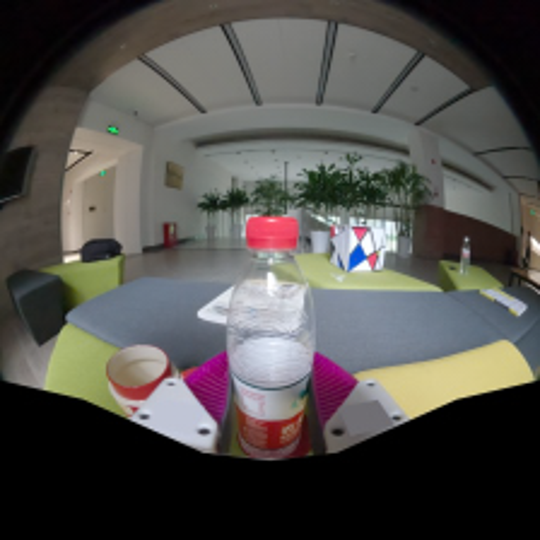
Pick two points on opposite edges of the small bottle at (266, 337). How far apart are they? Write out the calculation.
Actual span ≈ 5.1 cm
Edge pixels: (227, 337), (314, 337)
Span in pixels = 314 − 227 = 87 px
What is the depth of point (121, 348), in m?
0.323
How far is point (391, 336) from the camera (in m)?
0.390
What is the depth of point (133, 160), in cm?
350.2
